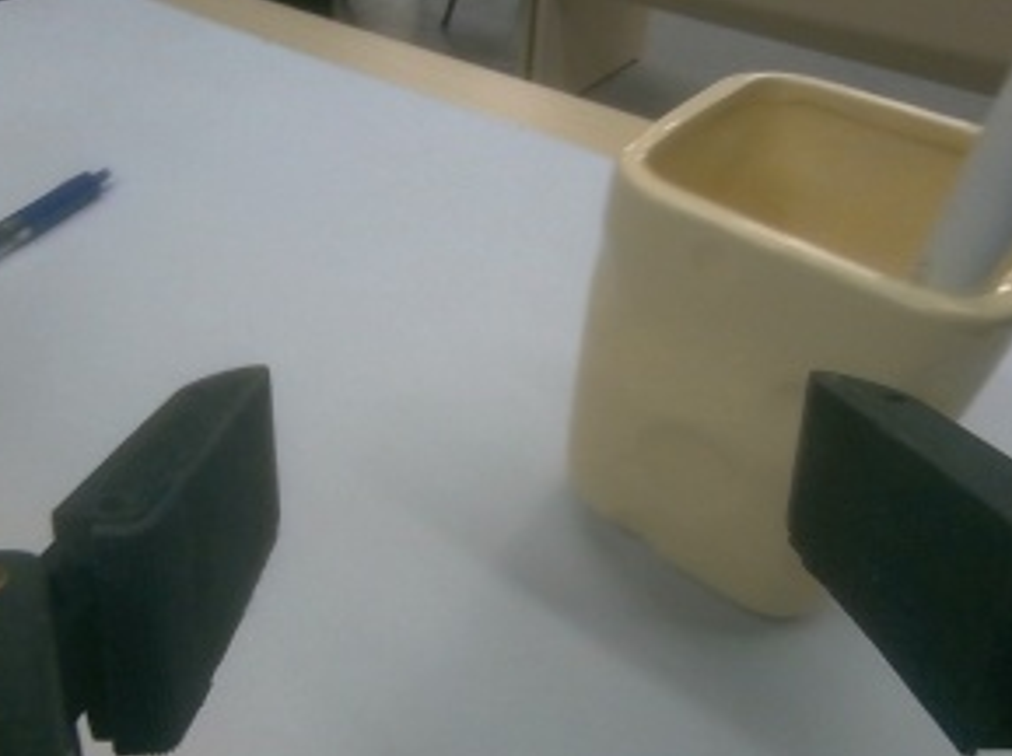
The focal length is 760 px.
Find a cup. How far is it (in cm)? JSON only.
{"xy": [775, 344], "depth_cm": 15.1}
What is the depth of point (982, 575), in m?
0.070
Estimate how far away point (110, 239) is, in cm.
32.7
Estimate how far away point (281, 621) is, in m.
0.203
